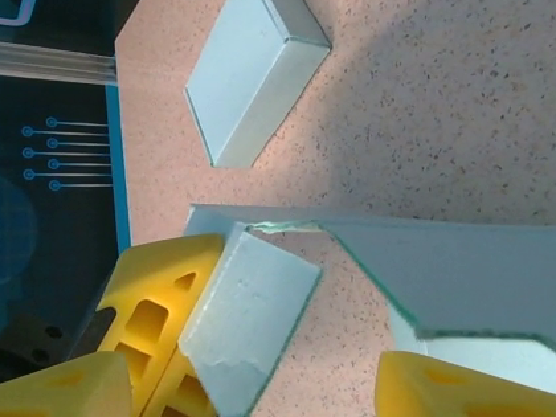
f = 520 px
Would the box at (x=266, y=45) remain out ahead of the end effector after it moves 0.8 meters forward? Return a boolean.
False

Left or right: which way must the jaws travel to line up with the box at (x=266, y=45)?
Right

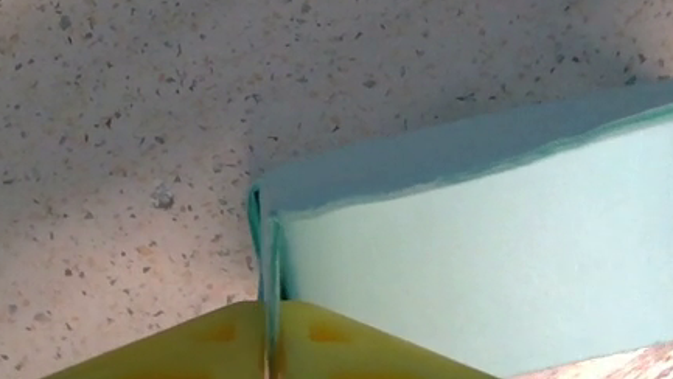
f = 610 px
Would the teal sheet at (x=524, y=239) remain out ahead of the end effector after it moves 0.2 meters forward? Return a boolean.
False

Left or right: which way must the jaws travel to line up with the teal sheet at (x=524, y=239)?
Right

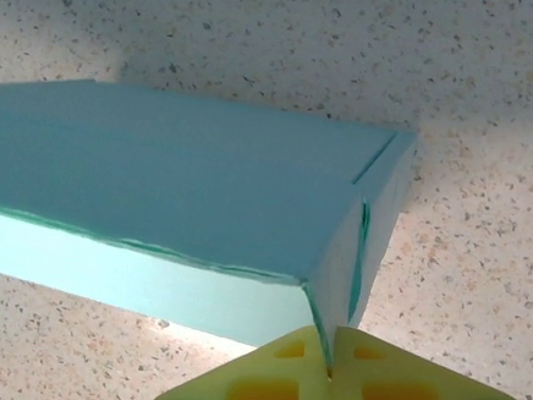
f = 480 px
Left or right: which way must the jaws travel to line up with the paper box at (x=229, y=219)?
Left

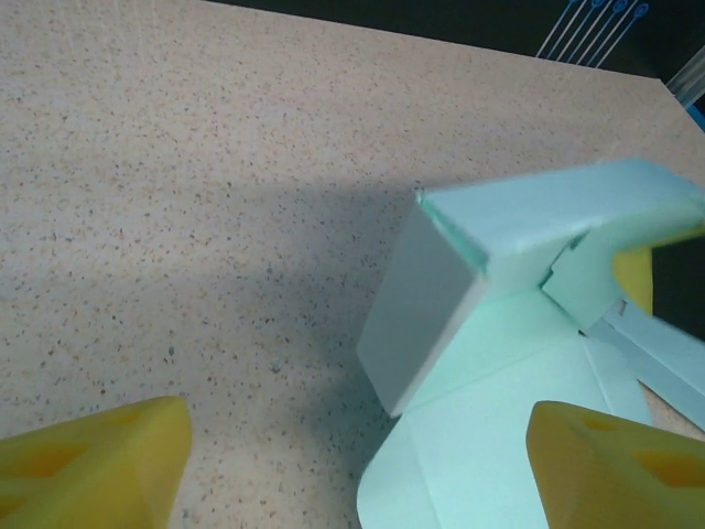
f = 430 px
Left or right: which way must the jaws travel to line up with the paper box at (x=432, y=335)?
Right

